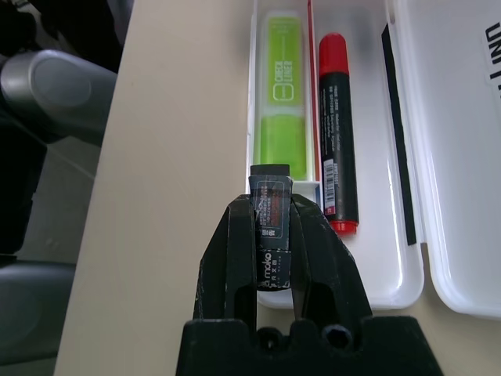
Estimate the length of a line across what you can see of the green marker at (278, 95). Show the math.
Actual size: about 2.5 cm
Opposite edges: (260, 95), (303, 95)
Size in the image = 303 - 260 = 43 px
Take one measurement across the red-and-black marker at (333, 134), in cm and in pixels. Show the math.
Actual size: about 1.7 cm
Opposite edges: (320, 135), (352, 133)
Size in the image = sqrt((352 - 320)^2 + (135 - 133)^2) = 32 px
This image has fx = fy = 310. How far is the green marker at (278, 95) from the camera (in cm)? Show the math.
Distance = focal length * actual size / size in the image = 310 * 2.5 / 43 = 18.0 cm
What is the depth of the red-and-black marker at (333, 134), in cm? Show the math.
Distance = focal length * actual size / size in the image = 310 * 1.7 / 32 = 16.5 cm
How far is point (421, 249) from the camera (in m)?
0.155
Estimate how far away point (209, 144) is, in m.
0.183
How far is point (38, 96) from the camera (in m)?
0.314
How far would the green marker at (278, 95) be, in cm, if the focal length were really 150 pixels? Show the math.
Distance = focal length * actual size / size in the image = 150 * 2.5 / 43 = 8.7 cm
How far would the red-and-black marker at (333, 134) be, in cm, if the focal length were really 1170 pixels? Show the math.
Distance = focal length * actual size / size in the image = 1170 * 1.7 / 32 = 62.2 cm
